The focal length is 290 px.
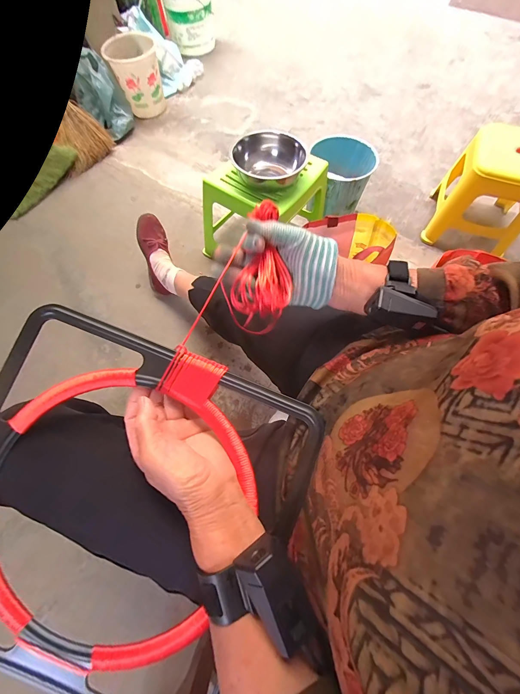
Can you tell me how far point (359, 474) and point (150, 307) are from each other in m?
0.894

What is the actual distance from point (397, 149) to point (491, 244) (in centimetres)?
58.0

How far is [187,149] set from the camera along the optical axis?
1.310 m

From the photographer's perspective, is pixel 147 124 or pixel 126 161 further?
pixel 147 124

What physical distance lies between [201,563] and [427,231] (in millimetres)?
1202

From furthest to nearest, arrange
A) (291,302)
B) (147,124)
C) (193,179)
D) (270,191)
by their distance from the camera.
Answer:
(147,124) > (193,179) > (270,191) > (291,302)

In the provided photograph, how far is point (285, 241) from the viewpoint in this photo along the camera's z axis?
33.7 centimetres

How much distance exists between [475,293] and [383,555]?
0.280 m

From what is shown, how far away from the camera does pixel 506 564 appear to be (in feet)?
0.401

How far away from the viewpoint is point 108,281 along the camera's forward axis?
3.370ft

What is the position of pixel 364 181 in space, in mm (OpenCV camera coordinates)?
(327, -517, 908)

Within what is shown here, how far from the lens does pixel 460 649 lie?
11.9cm

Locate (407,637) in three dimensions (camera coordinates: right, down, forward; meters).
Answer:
(0.067, 0.131, 0.131)

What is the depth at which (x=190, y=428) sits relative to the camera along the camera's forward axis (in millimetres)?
309

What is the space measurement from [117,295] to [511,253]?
56.02 inches

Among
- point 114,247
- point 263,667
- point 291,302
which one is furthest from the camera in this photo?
point 114,247

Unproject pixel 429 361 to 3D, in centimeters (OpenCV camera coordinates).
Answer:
(14.7, 1.3, 25.3)

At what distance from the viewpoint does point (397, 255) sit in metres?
1.069

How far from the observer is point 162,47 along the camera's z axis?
4.512 ft

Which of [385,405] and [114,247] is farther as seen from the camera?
[114,247]

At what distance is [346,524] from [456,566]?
2.83 inches

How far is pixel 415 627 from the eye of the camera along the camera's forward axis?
0.131 m

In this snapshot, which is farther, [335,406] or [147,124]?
[147,124]
